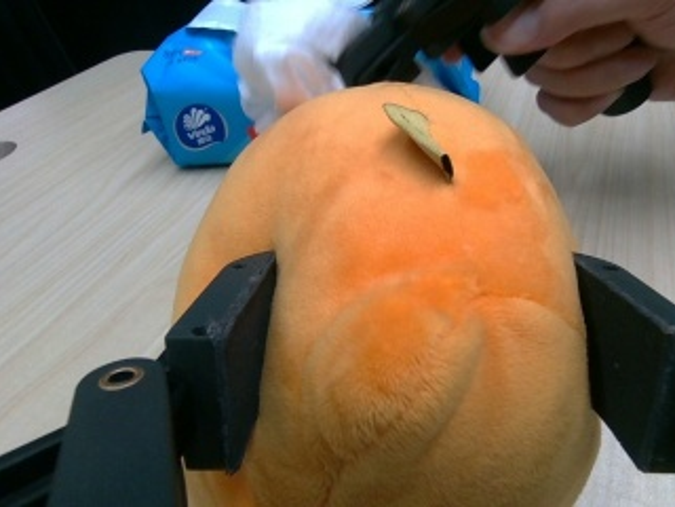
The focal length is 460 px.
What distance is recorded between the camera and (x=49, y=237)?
0.289m

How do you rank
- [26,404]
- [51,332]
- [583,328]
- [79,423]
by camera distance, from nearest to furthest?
[79,423]
[583,328]
[26,404]
[51,332]

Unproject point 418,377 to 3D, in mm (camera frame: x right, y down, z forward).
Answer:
(12, 18, 65)

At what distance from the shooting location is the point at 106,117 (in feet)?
1.402

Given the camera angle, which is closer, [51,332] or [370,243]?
[370,243]

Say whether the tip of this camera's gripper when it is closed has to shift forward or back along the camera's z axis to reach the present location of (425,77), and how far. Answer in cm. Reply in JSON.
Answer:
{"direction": "forward", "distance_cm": 5.1}

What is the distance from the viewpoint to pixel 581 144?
271 millimetres

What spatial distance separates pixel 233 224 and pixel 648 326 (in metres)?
0.078

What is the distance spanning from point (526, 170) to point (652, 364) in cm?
4.0

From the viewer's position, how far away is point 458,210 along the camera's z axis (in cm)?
7.7

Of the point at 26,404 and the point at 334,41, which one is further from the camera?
the point at 26,404

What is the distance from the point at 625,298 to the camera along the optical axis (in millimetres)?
72

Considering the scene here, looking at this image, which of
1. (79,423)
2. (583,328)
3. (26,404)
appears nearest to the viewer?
(79,423)

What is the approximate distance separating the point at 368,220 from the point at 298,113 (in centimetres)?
3.5

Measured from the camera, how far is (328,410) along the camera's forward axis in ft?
0.225

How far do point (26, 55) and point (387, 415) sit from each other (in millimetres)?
1862

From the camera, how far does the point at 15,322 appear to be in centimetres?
23.6

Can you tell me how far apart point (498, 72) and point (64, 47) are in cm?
142.6

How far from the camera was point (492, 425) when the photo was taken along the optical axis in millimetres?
67

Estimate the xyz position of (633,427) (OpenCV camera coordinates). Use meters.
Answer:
(0.047, 0.028, 0.069)

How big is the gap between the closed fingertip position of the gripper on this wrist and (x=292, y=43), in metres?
0.083

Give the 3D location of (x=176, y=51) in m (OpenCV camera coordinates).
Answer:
(-0.100, -0.126, 0.294)

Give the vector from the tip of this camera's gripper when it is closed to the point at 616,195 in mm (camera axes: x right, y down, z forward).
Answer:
(128, -38, 117)

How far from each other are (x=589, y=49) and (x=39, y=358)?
26.5 centimetres

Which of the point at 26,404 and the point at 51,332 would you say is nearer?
the point at 26,404

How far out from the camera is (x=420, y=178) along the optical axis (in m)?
0.081

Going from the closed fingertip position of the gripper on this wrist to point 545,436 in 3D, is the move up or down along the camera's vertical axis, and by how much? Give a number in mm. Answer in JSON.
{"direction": "down", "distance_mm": 21}
